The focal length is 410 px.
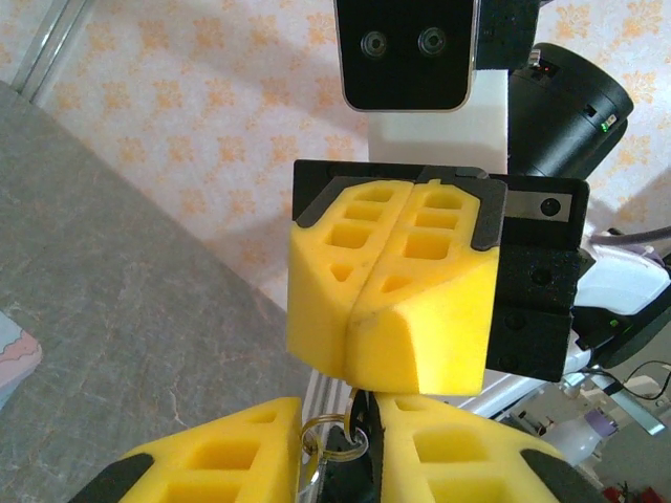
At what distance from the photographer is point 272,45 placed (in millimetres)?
665

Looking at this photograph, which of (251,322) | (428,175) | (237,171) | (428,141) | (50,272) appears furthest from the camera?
(237,171)

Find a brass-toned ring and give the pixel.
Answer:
(325,438)

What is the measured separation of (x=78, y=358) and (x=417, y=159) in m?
0.399

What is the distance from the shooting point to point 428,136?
0.488 feet

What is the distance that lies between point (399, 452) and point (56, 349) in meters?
0.433

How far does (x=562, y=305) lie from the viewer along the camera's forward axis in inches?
5.28

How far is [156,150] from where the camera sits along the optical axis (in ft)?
2.425

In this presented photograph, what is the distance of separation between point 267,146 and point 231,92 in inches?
4.20

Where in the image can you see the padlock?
(352, 466)

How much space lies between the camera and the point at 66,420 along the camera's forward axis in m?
0.350

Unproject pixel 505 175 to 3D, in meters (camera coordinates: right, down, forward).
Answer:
(0.061, -0.027, 0.142)

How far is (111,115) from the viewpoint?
73.1 cm

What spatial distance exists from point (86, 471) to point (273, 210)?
491 mm

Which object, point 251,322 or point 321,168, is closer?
point 321,168

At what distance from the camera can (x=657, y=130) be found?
0.654 m

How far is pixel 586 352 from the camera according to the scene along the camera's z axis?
0.412 m

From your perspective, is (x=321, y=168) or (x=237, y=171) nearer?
(x=321, y=168)

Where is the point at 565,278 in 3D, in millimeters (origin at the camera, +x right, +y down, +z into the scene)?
(76, 8, 133)
